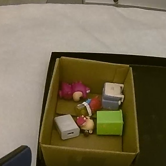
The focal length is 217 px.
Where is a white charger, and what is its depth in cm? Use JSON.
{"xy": [66, 126], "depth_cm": 39.3}
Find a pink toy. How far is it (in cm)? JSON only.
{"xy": [75, 88], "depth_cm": 44.6}
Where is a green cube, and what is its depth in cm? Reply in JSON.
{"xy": [109, 125], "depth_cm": 39.2}
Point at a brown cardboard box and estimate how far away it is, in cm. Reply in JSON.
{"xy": [89, 157], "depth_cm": 31.8}
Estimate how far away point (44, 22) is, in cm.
69.1
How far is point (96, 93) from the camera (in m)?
0.482
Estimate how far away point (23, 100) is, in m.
0.465
